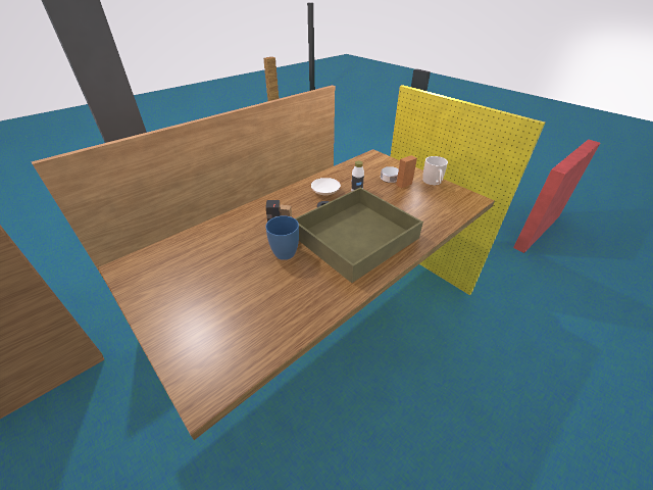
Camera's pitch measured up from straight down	50 degrees
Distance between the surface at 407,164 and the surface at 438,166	0.130 m
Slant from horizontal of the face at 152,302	0 degrees
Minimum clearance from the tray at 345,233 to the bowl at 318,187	0.086 m
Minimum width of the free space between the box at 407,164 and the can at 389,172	0.013 m
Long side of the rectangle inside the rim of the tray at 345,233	0.302 m
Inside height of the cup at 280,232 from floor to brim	0.107 m
